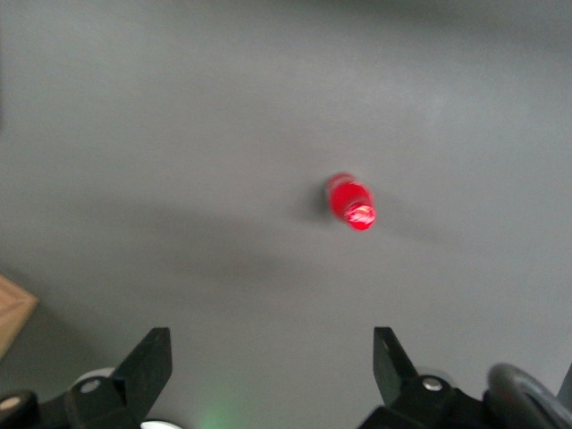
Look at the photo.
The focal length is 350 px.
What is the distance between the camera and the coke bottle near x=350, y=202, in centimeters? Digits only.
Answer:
36.0
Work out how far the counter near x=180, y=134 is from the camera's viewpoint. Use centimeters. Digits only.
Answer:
48.2
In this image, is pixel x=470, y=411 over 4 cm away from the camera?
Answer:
yes
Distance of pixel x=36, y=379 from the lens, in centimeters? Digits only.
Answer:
58.1
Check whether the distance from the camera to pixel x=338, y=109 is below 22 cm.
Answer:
no
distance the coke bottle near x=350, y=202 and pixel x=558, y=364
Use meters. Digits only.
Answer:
0.508
